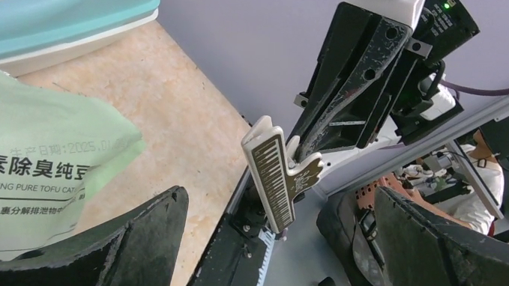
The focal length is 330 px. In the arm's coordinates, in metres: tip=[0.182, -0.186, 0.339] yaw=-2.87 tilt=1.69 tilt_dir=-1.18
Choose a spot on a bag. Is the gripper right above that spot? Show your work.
Bag: pixel (48, 141)
Going straight down, the gripper lands: below the image
Error right in the image ≈ -0.094 m
Error up in the image ≈ 0.068 m
Image right, in the arm's axes = (cos(yaw), sin(yaw)) = (cos(-2.87), sin(-2.87)) = (-0.963, -0.268)
Image up, in the arm's axes = (-sin(yaw), cos(yaw)) = (0.268, -0.963)
Move = error right · image right + error up · image up = -0.094 · (-0.963, -0.268) + 0.068 · (0.268, -0.963) = (0.109, -0.040) m
Goal = tip + move = (0.182, -0.186) + (0.109, -0.040) = (0.291, -0.226) m
Length of the move = √(0.109² + (-0.040)²) = 0.116 m
Lined up (within 0.02 m)? 0.116 ≥ 0.02, so no
